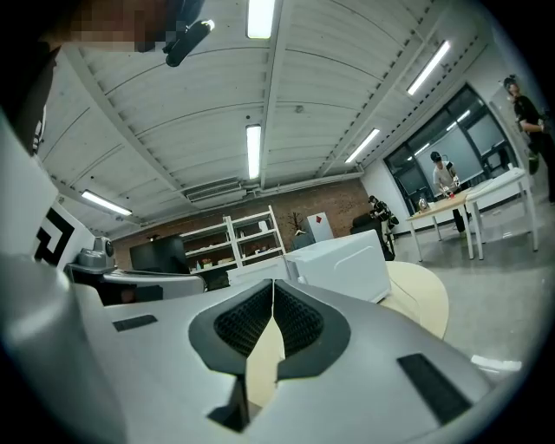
Comparing the spot at (338, 212) with the spot at (284, 251), the object at greater depth is the spot at (338, 212).
Comparing the spot at (315, 123) with the spot at (284, 215), the object at greater depth is the spot at (284, 215).
Comparing the spot at (272, 99) with the spot at (185, 279), the object at greater depth is the spot at (272, 99).
In camera coordinates, the spot at (360, 221) has a depth of 2.01m.
A string stretched from the spot at (185, 279) to the spot at (284, 251) would measure 2.74m.
